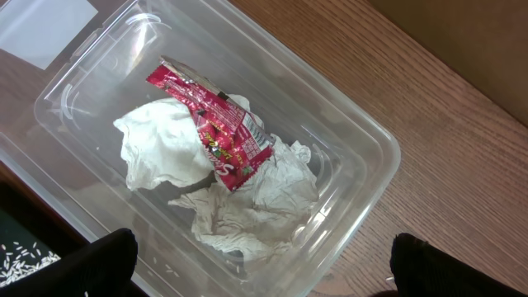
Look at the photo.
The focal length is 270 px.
- How much further along its pointing direction must the tool tip go to reach the level of the red wrapper at x=235, y=140?
- 6.2in
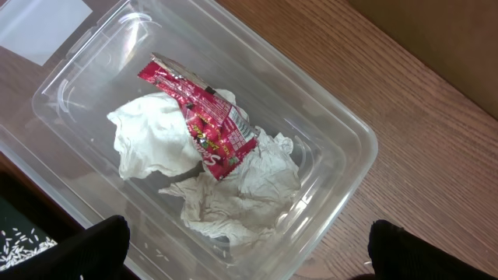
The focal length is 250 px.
- How much further along its pointing direction must the tool tip go to reach the level of the red wrapper at x=223, y=134?
- 6.1in
